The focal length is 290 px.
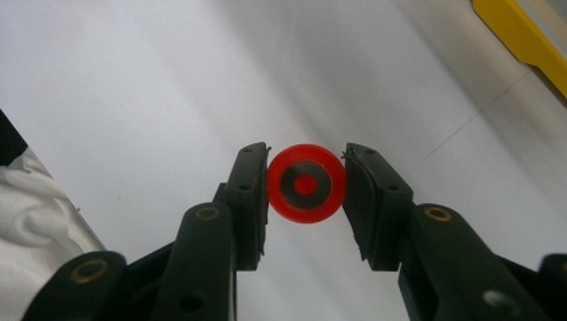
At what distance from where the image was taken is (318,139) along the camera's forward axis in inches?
7.83

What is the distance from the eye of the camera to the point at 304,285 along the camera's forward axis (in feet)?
0.64

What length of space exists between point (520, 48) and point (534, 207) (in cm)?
10.3

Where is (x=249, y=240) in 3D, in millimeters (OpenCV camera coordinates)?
(-9, 21, 78)

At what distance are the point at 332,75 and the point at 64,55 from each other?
0.19 metres

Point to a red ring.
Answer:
(306,183)

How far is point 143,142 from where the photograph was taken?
20.4cm

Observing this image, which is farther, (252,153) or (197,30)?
(197,30)

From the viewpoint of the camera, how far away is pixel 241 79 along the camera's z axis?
203 mm

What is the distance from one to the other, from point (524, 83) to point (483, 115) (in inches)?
1.36

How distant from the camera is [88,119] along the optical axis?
20.6 cm

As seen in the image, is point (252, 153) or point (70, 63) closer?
point (252, 153)

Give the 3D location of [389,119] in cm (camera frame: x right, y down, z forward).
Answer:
(7.3, -2.8, 19.7)

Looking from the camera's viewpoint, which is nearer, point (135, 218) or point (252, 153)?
point (252, 153)

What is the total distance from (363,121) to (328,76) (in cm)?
3.9

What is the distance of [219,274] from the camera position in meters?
0.05

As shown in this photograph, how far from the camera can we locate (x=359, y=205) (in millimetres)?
89

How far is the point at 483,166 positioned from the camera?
0.19 meters
